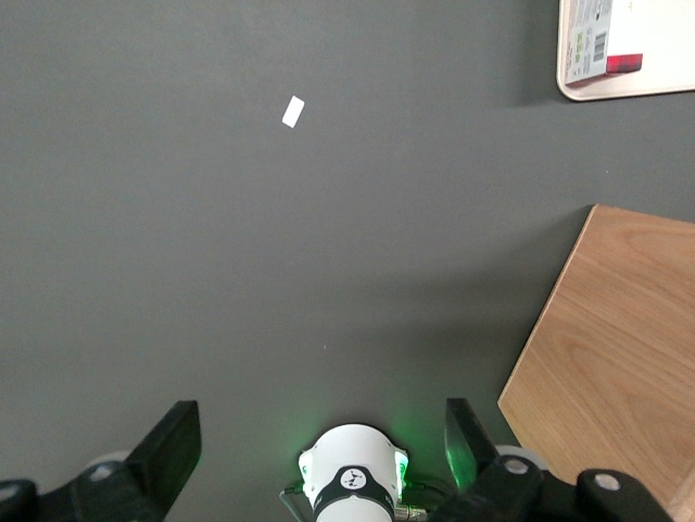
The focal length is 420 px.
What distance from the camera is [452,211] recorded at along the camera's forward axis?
0.613 m

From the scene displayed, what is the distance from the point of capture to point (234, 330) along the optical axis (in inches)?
26.30

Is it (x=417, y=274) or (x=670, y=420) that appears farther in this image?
(x=417, y=274)

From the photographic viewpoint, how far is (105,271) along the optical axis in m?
0.639

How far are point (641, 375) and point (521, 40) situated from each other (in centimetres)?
43.1

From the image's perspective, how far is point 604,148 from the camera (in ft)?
1.925

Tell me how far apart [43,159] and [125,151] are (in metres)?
0.117

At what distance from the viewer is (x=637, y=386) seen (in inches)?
16.96

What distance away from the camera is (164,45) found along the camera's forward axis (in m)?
0.549

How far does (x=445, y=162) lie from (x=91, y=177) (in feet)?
1.655

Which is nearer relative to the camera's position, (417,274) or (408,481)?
(417,274)

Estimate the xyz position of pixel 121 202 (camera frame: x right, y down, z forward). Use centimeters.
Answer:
(-33.3, -9.3, 60.9)

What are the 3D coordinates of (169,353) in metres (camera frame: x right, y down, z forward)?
(-0.293, 0.141, 0.680)

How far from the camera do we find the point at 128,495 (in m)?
0.092

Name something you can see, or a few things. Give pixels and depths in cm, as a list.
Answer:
- red cookie box [601,38]: 47.1 cm
- tray [607,90]: 56.0 cm
- wooden cabinet [614,359]: 47.2 cm

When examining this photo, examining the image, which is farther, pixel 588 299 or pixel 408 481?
pixel 408 481

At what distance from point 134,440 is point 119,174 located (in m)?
0.457

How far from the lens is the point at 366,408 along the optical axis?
711 mm
